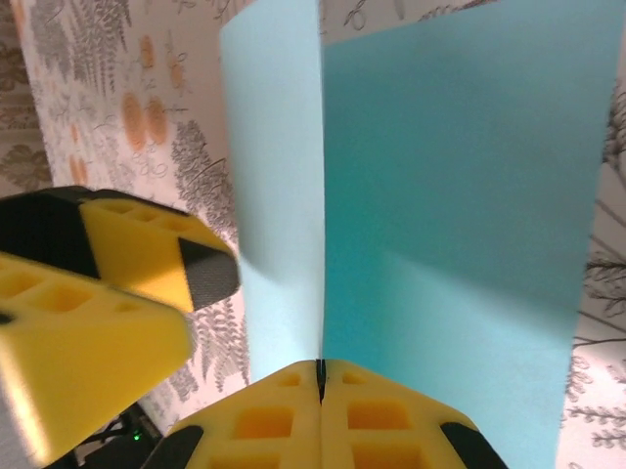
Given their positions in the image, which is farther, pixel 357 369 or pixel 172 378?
pixel 172 378

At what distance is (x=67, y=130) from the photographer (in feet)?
1.348

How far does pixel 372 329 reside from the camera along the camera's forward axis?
142mm

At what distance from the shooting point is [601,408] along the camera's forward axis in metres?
0.091

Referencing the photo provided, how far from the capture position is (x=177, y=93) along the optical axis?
8.28 inches

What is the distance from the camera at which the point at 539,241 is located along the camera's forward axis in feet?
0.305

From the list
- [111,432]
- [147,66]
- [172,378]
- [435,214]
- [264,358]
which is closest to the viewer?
[435,214]

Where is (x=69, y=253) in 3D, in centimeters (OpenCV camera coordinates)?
(-9.3, 0.7, 14.3)

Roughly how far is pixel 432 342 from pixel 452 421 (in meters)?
0.063

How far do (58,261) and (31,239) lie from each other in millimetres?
12

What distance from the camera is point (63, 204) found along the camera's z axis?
5.40 inches

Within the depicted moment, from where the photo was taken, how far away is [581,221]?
86 millimetres

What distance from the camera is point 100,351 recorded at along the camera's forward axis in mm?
84

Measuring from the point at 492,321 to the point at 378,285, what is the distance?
40 mm

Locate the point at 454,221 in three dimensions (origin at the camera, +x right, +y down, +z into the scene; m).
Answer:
(0.039, -0.004, 0.108)

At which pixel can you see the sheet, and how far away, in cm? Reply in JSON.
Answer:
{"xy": [450, 215], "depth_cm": 10.9}

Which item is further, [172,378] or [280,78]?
[172,378]

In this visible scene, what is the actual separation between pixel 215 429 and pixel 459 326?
80mm
